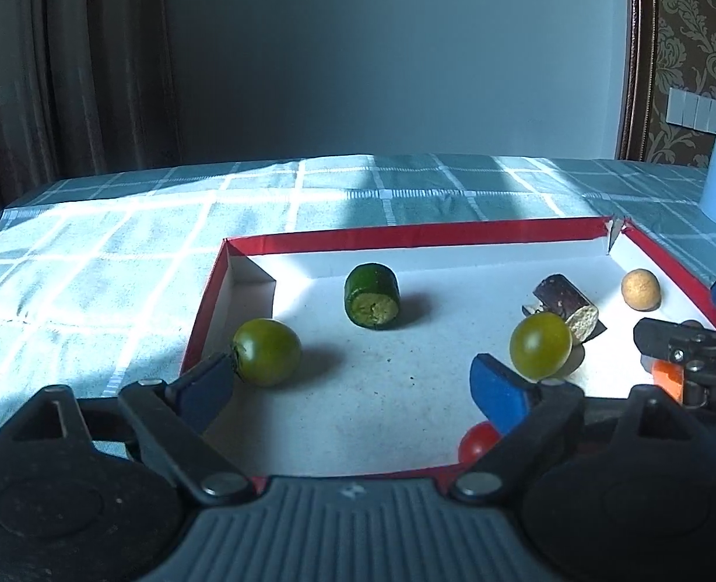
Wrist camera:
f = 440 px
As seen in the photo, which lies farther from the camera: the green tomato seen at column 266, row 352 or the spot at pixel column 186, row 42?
spot at pixel column 186, row 42
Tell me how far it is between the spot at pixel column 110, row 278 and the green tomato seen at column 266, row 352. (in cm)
18.7
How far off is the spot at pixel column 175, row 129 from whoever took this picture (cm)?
115.2
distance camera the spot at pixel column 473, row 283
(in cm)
30.0
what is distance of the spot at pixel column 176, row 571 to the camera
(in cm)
4.3
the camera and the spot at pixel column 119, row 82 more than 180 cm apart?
No.
